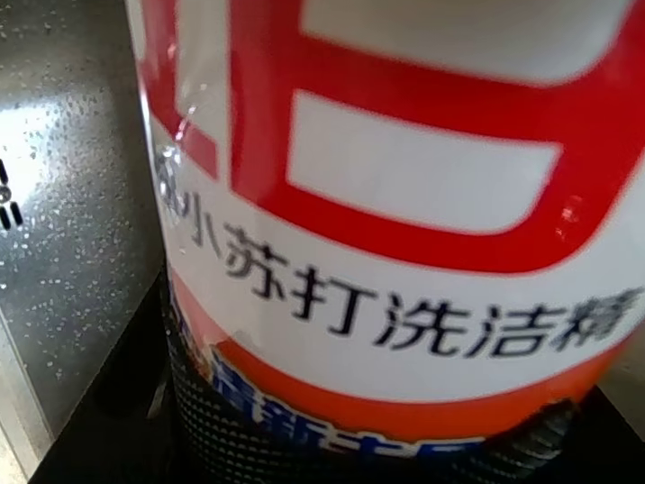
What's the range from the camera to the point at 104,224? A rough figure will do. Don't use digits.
Forty-five centimetres.

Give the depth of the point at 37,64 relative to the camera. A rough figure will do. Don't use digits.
Thirty-eight centimetres.

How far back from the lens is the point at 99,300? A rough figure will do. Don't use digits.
Forty-seven centimetres.

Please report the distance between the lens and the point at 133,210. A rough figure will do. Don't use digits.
Forty-seven centimetres.

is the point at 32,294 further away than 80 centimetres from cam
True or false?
False.

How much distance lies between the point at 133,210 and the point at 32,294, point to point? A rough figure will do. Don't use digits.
Ten centimetres.

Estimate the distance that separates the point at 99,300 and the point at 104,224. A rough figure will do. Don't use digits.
Six centimetres.

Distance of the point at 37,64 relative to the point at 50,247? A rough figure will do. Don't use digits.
Thirteen centimetres.

